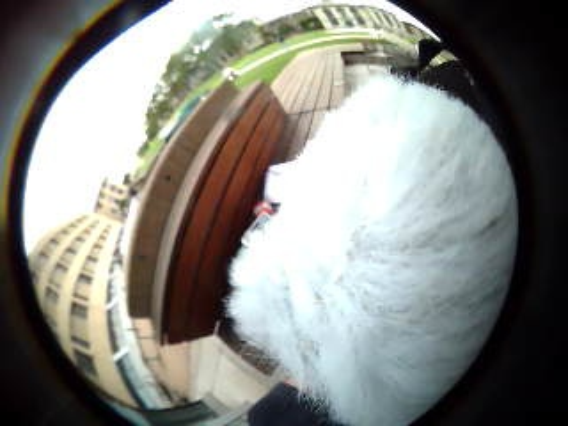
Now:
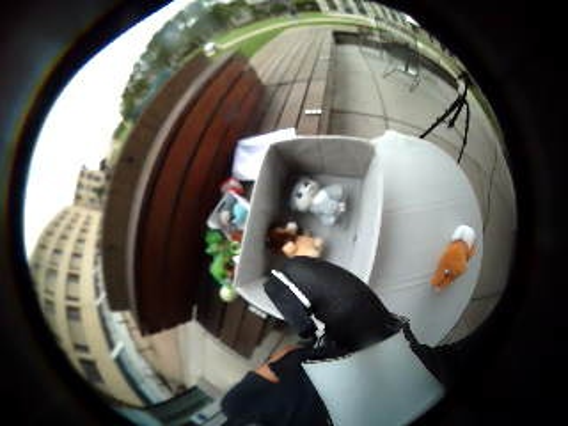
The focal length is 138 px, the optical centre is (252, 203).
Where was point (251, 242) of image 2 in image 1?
moved
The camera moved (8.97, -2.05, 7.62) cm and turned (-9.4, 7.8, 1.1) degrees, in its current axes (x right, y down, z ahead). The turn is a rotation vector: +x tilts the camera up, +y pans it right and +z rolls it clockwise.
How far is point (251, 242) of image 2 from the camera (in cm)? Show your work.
Same point in image 1: it moved, so can't triangulate
Depth by eye ≈ 31.8 cm
